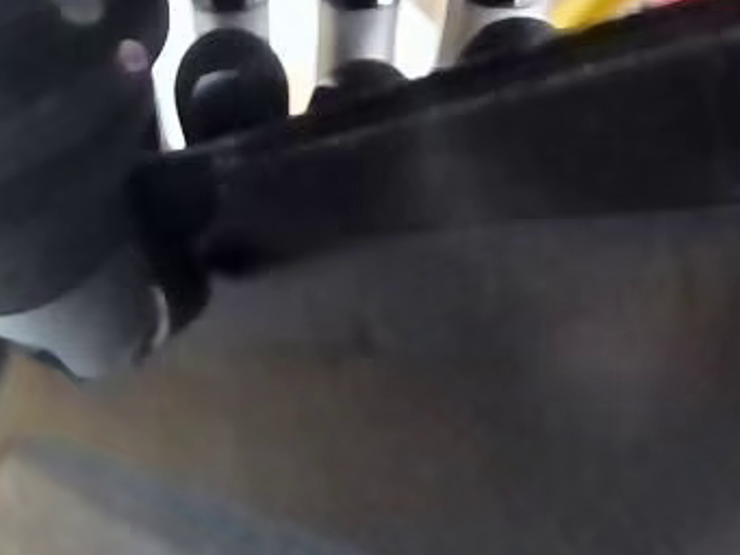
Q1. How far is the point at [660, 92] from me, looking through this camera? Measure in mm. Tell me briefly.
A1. The camera depth at the point at [660, 92] is 65 millimeters.

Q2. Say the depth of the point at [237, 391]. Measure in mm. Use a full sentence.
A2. In camera coordinates, the point at [237, 391] has a depth of 106 millimeters.

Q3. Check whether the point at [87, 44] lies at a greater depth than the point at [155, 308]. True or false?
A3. False

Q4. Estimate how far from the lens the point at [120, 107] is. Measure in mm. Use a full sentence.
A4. The estimated depth of the point at [120, 107] from the camera is 67 millimeters.

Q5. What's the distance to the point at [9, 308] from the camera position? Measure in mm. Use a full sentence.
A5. In camera coordinates, the point at [9, 308] has a depth of 76 millimeters.

